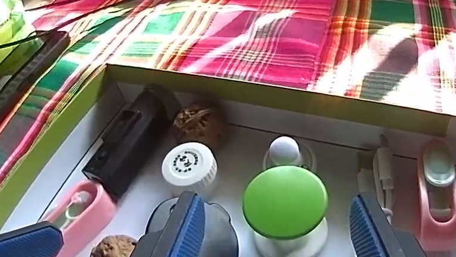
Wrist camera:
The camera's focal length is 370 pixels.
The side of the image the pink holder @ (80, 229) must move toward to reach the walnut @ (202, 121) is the right.
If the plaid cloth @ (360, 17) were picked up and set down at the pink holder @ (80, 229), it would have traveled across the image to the left.
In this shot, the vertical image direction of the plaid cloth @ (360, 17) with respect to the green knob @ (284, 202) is up.
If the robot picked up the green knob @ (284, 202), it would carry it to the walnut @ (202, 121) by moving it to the left in the frame.
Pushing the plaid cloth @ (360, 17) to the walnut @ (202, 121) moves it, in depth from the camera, closer
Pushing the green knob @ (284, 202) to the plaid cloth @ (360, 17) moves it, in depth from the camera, farther
